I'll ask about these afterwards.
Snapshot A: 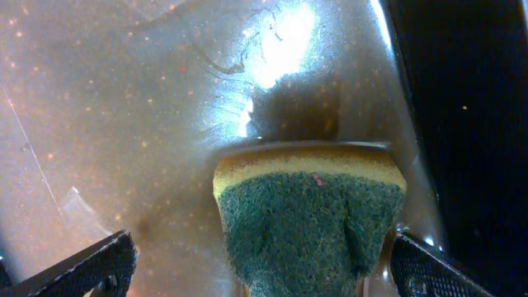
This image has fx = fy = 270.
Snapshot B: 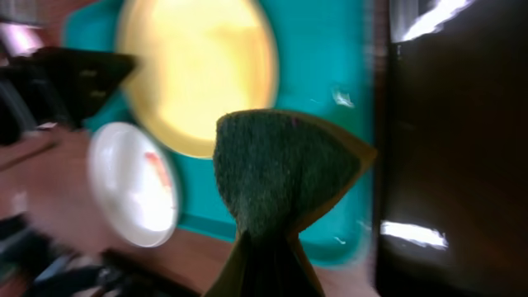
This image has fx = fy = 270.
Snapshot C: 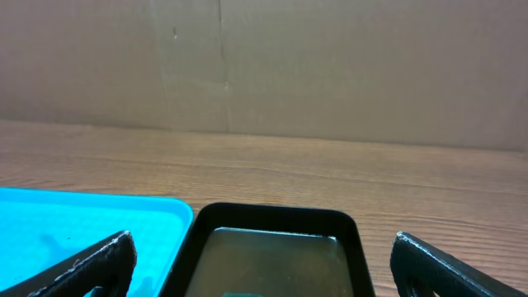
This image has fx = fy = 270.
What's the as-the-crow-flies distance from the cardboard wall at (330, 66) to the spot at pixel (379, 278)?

It's about 40.9 cm.

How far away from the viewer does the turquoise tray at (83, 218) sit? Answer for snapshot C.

Close to 37.5 cm.

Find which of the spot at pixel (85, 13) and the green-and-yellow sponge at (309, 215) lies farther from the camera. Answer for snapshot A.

The spot at pixel (85, 13) is the farther one.

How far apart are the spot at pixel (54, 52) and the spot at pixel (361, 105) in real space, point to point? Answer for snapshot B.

Roughly 27.5 cm in a straight line.

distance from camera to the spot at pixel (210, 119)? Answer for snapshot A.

Roughly 9.7 cm.

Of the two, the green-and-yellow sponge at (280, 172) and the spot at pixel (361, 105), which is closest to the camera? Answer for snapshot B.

The green-and-yellow sponge at (280, 172), it seems.

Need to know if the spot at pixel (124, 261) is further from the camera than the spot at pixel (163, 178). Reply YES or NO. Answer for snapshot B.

YES

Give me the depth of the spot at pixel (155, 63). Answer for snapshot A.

That's 9.6 cm.

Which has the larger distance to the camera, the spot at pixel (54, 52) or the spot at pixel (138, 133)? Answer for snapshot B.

the spot at pixel (138, 133)

